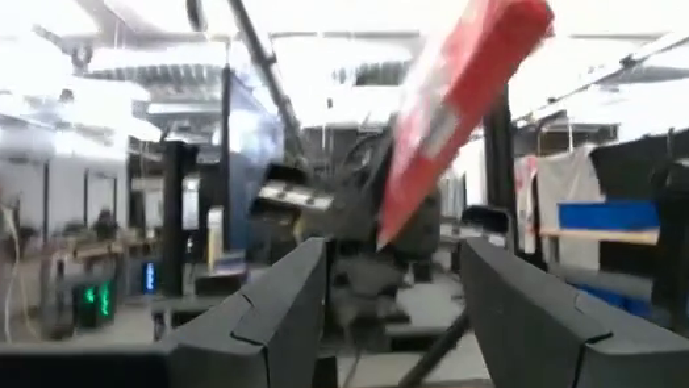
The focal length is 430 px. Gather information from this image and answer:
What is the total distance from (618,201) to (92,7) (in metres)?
4.489

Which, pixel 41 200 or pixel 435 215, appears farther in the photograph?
pixel 41 200

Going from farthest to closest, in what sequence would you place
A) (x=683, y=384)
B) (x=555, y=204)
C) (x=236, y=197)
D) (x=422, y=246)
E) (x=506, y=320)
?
(x=555, y=204), (x=236, y=197), (x=422, y=246), (x=506, y=320), (x=683, y=384)

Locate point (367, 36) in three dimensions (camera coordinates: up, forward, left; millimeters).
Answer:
(1597, 4281, -237)

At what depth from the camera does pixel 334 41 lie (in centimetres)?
430.8

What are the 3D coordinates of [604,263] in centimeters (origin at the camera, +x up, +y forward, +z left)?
(-51.5, 306.1, -191.9)

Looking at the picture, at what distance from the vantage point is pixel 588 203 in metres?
3.184

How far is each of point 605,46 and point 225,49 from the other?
382.5 cm

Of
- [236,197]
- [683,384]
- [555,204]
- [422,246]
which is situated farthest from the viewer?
[555,204]

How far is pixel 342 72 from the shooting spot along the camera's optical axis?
4693 mm

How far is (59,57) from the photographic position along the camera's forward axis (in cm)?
409.3

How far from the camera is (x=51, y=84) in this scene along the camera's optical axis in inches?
169.19

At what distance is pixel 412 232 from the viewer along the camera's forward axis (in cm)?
26.3

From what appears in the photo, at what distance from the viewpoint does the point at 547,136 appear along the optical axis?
4.785 meters

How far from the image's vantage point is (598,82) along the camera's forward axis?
14.401 ft

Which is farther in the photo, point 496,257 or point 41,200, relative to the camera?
point 41,200

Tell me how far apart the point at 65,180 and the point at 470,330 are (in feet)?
16.641

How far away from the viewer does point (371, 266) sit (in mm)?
257

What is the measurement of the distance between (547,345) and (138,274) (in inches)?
228.15

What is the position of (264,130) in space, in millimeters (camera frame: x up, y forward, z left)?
(187, 1270, 234)

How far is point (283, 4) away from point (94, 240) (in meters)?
3.280

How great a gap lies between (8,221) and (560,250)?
193.94 inches

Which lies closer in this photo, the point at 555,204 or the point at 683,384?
the point at 683,384
